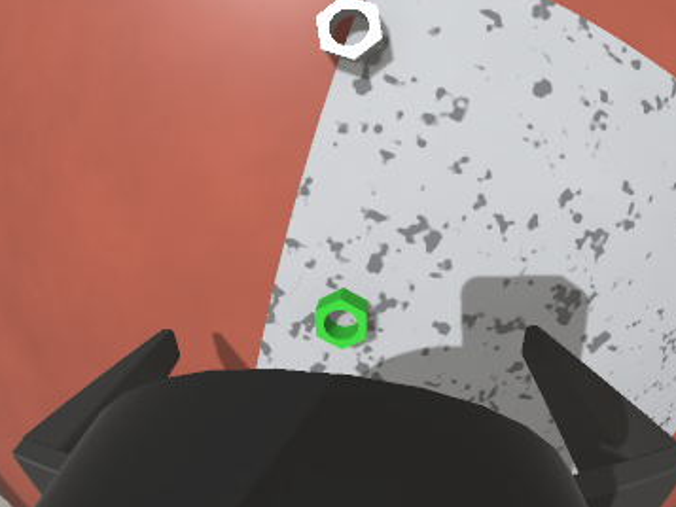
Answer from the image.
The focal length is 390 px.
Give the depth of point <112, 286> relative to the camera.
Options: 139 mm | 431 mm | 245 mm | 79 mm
139 mm
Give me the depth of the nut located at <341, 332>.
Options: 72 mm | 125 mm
125 mm
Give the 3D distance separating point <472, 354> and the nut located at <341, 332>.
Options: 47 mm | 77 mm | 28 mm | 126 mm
47 mm
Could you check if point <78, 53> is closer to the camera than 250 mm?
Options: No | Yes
Yes
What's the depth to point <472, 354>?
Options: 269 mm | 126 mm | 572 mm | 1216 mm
126 mm
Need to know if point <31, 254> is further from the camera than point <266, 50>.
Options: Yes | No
Yes
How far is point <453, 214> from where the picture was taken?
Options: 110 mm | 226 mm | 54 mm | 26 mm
110 mm
